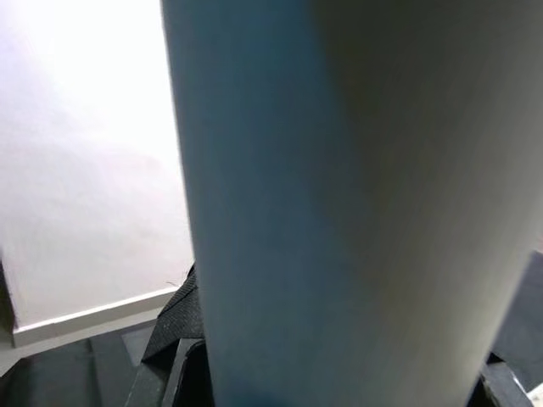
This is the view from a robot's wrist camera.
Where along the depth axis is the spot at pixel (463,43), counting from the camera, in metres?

0.039

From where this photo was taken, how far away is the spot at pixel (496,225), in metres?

0.049

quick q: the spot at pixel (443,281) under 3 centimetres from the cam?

nope

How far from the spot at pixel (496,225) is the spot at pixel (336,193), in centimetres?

2.5

